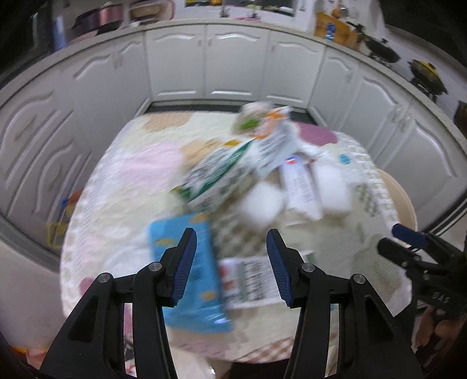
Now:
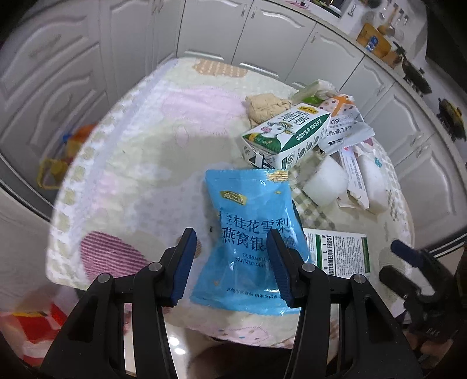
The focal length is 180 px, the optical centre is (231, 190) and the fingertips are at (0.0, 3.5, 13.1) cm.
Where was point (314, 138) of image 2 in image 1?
[237, 172]
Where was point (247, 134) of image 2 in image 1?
[174, 188]
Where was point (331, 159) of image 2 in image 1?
[262, 184]
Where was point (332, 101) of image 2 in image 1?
[264, 121]
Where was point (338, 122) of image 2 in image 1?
[271, 142]
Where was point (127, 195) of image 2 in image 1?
[103, 250]
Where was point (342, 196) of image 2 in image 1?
[284, 216]
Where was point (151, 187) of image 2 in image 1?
[118, 242]
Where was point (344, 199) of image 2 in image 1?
[291, 217]
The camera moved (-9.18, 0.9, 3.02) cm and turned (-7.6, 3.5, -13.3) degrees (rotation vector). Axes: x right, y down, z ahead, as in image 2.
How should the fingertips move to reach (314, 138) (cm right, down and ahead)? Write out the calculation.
Match in image 1: (237, 172)
Lens distortion: too large to triangulate
Depth ≈ 18.0 cm
Right of the camera ≈ 9.3 cm
Down from the camera ≈ -5.8 cm
Offset = (right, down, depth) - fingertips = (9.3, -5.8, 18.0) - (0.0, 3.5, 13.1) = (9.3, -9.3, 4.9) cm
Between the fingers? no
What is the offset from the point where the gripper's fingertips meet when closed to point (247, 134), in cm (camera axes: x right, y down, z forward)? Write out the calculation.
Match in image 1: (174, 188)
Lens distortion: small
Corrected for the turn = (174, 188) rotated by (7.6, -3.5, 13.3) degrees = (166, 149)
Disparity in x = 166 - 247 = -81 px
Pixels from centre = 166 - 231 = -65 px
Depth = (focal length · move right - pixels from centre · move ahead) / disparity = (180 · (-9.18) - (-65) · 3.02) / (-81) = (-1652.4 - (-196.3)) / (-81) = -1456.1 / (-81) = 18.0 cm
Right of the camera ≈ 1.7 cm
Down from the camera ≈ -5.8 cm
Offset = (right, down, depth) - fingertips = (1.7, -5.8, 18.0) - (0.0, 3.5, 13.1) = (1.7, -9.3, 4.9) cm
Between the fingers? no
